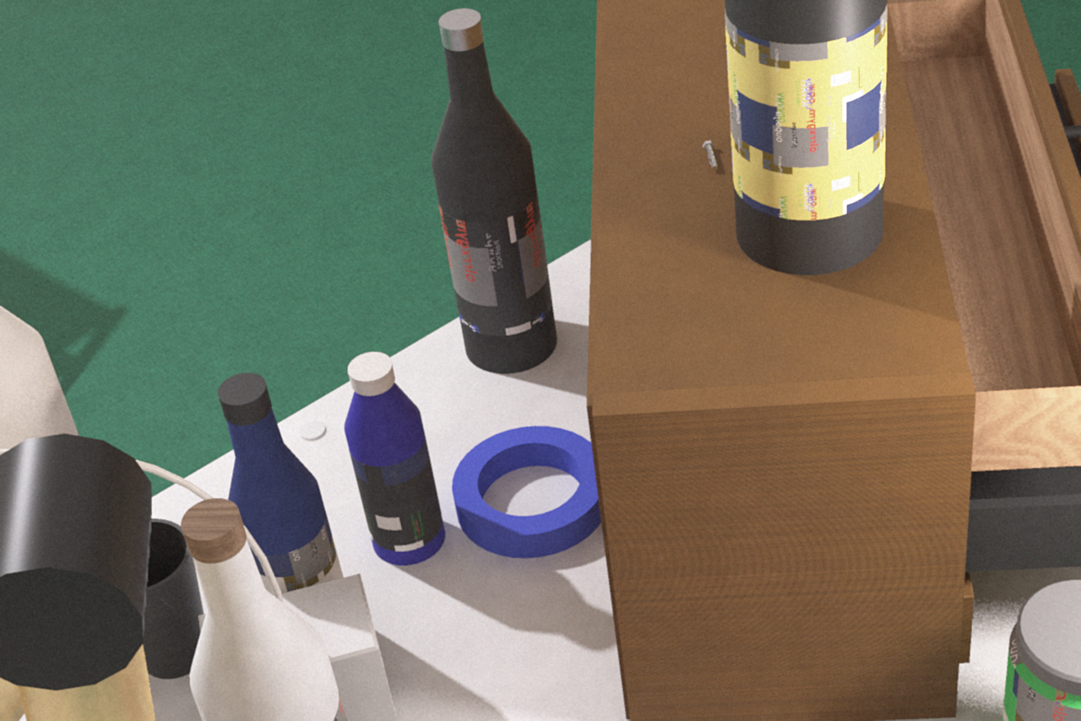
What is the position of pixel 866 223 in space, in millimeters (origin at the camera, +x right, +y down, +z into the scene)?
(189, -80, 1033)

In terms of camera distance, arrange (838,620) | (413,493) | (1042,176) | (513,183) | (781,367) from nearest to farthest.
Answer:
(781,367)
(838,620)
(1042,176)
(413,493)
(513,183)

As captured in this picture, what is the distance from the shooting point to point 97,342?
2.83 m

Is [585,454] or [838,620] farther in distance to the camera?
[585,454]

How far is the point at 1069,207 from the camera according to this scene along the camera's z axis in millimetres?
1101

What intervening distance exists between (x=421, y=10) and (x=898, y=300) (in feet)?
8.65

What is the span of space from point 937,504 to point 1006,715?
139mm

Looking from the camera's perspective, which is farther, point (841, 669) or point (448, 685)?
point (448, 685)

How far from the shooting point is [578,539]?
1.27 m

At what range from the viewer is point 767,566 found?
104.2cm

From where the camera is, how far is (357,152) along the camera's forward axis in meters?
3.16

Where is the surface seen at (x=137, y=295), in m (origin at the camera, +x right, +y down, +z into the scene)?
(-0.659, -0.107, 2.911)

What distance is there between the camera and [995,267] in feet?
3.81

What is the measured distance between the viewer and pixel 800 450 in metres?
0.98

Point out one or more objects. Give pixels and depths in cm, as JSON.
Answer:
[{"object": "bolt", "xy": [710, 154], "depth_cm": 114.1}]

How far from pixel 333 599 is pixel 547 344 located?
1.186 ft

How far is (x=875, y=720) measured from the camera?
1130 mm

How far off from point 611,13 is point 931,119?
0.807 ft
